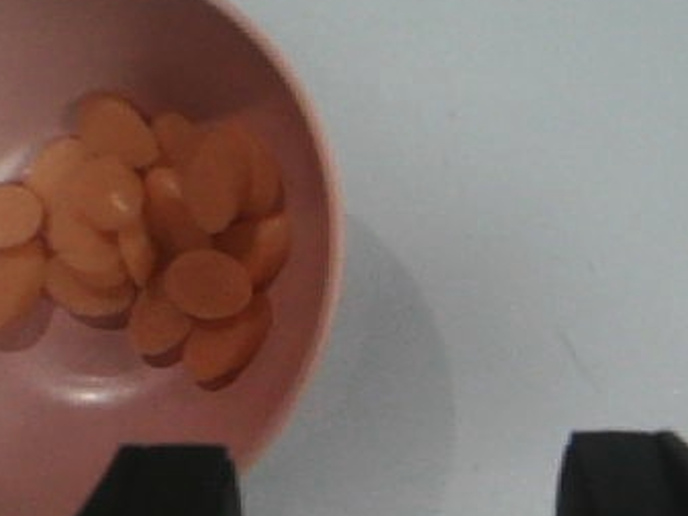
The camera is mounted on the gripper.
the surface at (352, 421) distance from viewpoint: 10.5in
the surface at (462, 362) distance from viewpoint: 10.6in
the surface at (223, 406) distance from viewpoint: 9.9in
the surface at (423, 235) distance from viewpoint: 10.8in
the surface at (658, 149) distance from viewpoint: 10.7in
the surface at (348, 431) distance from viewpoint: 10.5in
